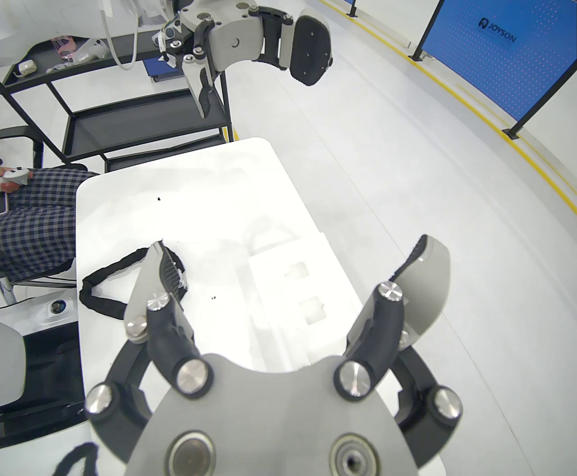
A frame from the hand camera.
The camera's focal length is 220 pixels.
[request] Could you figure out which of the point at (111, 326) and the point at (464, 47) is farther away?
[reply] the point at (464, 47)
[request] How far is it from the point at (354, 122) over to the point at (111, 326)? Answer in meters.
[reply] 1.95 m
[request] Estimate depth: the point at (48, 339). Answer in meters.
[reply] 0.65 m
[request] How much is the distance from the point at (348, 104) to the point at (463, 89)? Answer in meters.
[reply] 1.43 m
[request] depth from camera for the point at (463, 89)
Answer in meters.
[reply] 2.10 m
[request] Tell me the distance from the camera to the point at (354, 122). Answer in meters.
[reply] 1.74 m
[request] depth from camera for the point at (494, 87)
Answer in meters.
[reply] 1.80 m
